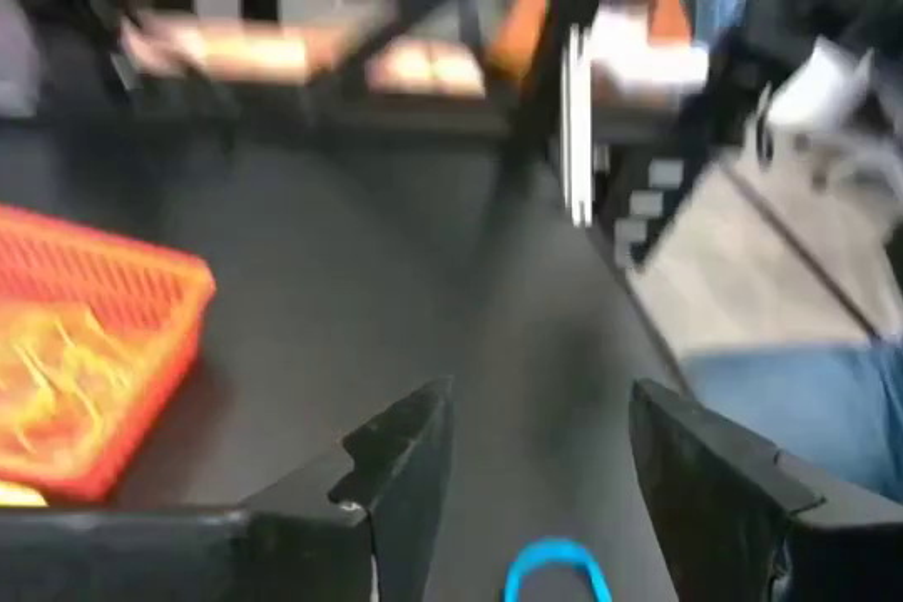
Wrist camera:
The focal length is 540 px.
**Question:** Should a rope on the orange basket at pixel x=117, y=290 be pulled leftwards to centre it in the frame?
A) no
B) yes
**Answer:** A) no

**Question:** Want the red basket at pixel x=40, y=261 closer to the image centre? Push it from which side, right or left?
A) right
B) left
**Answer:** B) left

